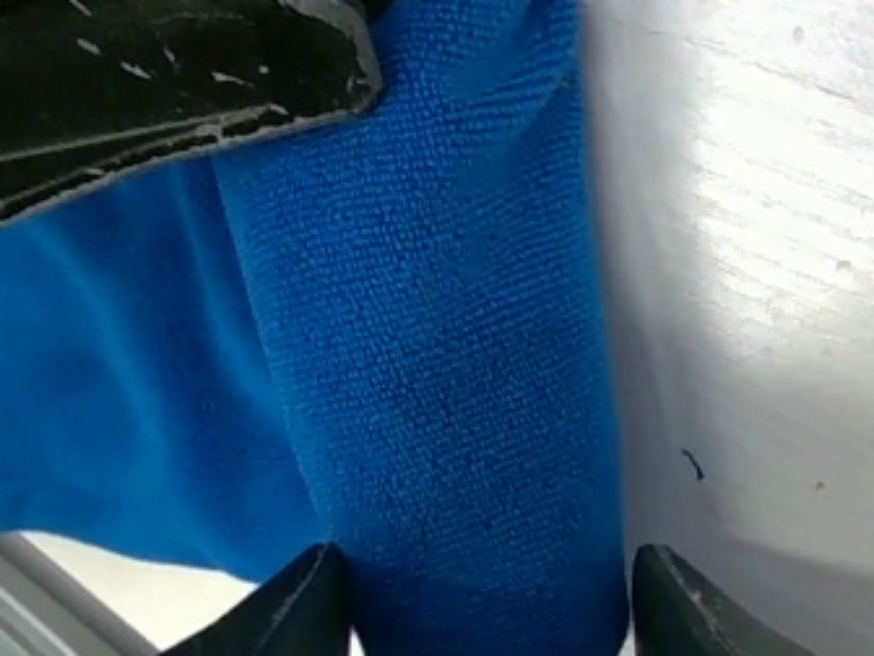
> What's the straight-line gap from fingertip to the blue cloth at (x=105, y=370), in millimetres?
Close to 116 mm.
